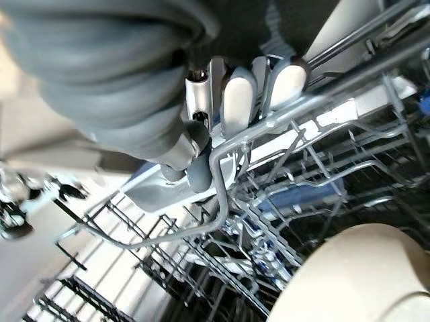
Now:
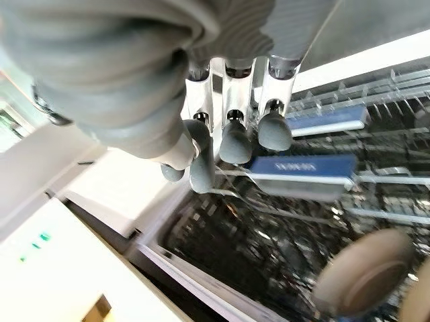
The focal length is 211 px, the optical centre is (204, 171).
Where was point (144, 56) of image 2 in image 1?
on the gripper
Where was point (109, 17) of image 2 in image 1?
on the gripper
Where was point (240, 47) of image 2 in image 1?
on the gripper
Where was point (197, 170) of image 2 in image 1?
moved
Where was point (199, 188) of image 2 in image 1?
moved
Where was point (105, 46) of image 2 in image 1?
on the gripper
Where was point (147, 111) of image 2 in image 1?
on the gripper
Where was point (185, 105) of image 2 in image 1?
moved
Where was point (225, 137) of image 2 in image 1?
moved
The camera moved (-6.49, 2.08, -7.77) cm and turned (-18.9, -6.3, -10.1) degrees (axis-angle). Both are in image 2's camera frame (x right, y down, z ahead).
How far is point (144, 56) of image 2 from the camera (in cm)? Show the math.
Same point in image 1: it moves with the camera, so can't triangulate
Estimated depth ≈ 5.0 cm
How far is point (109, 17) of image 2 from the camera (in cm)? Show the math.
Same point in image 1: it moves with the camera, so can't triangulate
Estimated depth ≈ 4.2 cm
